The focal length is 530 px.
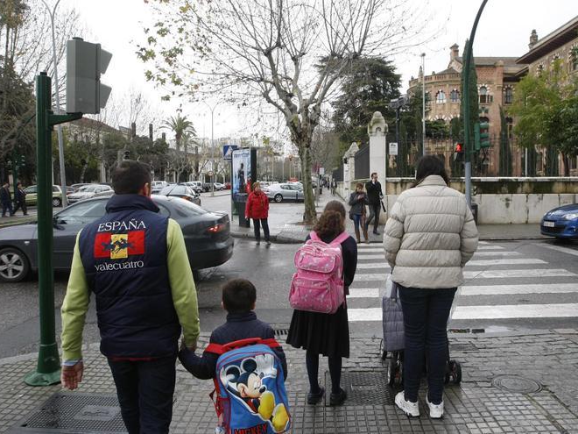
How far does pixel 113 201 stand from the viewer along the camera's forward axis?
2.79 metres

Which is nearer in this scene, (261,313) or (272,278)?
(261,313)

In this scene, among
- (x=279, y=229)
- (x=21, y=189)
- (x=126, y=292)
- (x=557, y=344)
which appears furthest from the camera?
(x=21, y=189)

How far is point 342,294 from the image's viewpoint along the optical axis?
3730mm

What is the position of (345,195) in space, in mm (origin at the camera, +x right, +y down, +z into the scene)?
(3893, -1502, 35836)

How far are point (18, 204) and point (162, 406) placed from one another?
26771 millimetres

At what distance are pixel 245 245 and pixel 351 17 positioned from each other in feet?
25.6

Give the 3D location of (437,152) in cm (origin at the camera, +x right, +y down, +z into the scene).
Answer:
(561, -241, 1952)

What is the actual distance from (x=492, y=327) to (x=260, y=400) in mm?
4196

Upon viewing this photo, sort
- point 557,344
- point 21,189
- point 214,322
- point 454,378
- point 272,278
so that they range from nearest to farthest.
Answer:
1. point 454,378
2. point 557,344
3. point 214,322
4. point 272,278
5. point 21,189

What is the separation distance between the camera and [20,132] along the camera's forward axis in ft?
101

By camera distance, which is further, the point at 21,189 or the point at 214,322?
the point at 21,189

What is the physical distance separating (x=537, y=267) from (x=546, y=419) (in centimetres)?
659

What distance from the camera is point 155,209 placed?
282 centimetres

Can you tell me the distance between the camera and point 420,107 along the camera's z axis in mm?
51951

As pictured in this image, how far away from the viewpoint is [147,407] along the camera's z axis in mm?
2712

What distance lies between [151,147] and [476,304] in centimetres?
6147

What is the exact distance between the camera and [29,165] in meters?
40.5

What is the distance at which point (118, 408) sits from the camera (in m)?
3.93

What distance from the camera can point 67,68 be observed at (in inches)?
178

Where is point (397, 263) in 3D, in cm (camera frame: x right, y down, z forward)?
(76, 32, 363)

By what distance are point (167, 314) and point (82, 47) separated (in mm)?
2873

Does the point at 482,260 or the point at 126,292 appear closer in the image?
the point at 126,292
